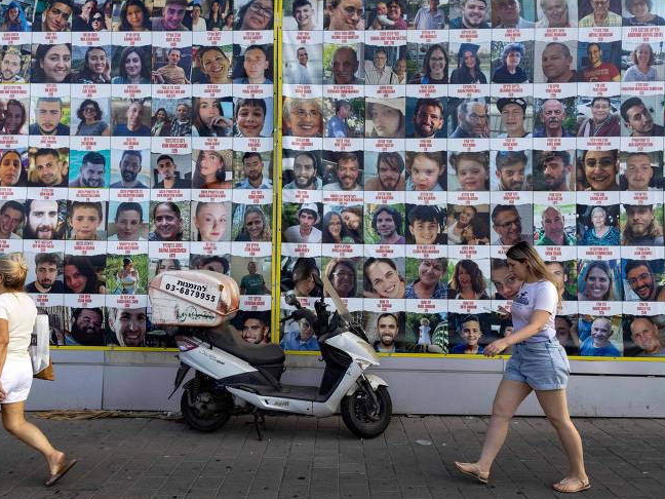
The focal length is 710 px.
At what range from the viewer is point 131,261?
285 inches

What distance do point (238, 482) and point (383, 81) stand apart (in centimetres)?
423

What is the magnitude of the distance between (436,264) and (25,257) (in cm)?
423

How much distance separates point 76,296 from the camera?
7215mm

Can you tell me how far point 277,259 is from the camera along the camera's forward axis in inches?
283

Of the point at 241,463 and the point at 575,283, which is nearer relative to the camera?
the point at 241,463

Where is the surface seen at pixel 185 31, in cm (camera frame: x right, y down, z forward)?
(-154, -228, 737)

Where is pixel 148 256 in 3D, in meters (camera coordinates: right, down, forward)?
(-1.90, 0.07, 7.24)

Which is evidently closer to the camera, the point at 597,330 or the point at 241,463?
the point at 241,463

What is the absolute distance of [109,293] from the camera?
284 inches

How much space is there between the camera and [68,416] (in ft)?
23.0

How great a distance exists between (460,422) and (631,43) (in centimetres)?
419

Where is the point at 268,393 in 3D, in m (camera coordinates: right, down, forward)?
(-0.57, 1.27, 6.23)

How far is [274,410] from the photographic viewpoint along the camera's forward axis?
619cm

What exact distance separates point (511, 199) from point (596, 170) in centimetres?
90

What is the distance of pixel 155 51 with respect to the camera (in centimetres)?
736

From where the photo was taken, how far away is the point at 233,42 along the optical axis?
24.1 feet

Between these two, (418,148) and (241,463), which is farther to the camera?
(418,148)

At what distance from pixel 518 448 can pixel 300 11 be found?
4.77 metres

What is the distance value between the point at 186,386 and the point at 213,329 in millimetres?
587

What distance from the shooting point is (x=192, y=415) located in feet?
21.2
